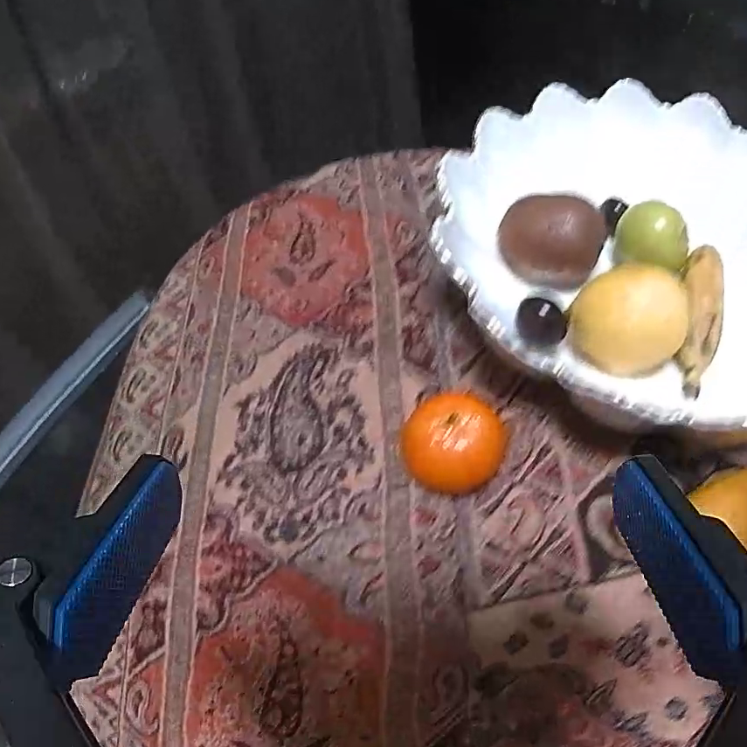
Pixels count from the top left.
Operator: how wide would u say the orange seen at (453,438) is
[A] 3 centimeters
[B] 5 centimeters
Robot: B
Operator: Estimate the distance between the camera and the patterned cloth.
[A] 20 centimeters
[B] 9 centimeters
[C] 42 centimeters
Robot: A
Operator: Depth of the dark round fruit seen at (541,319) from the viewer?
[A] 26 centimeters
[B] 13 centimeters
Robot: A
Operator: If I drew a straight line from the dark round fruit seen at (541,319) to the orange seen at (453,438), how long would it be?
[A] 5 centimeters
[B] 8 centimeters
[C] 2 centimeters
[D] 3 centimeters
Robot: B
